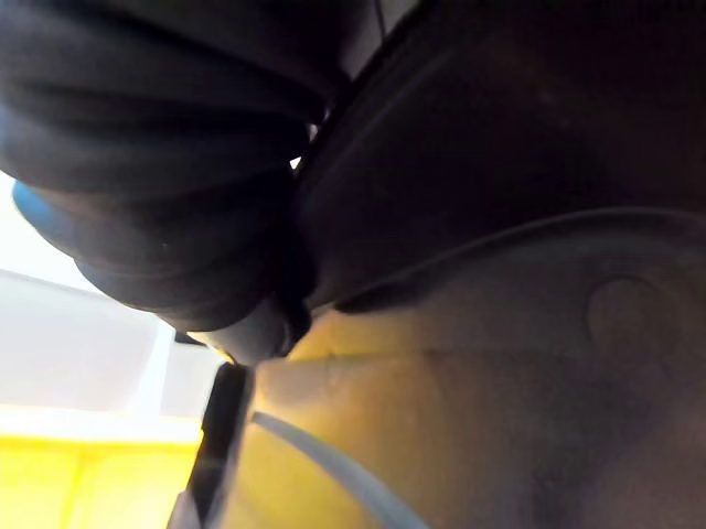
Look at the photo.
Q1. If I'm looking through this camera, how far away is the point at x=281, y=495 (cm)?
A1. ~10.8 centimeters

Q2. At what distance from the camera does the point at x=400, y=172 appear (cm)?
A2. ~6.8 centimeters

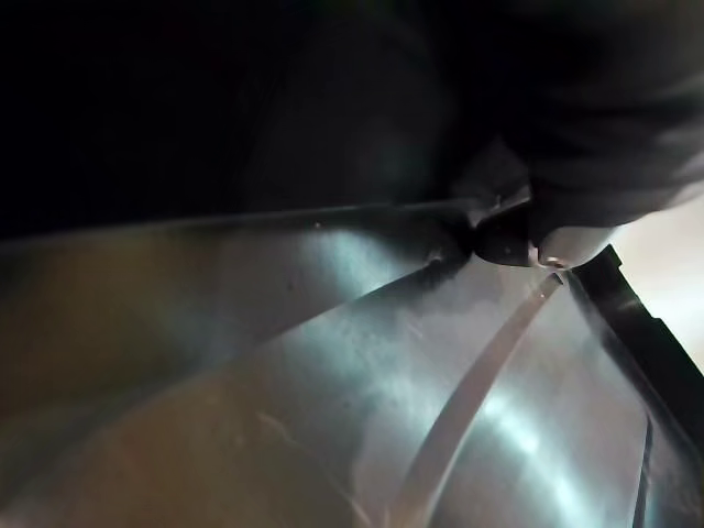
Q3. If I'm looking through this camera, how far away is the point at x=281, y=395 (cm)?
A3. ~6.7 centimeters

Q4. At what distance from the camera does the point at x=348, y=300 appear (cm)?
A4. ~8.9 centimeters

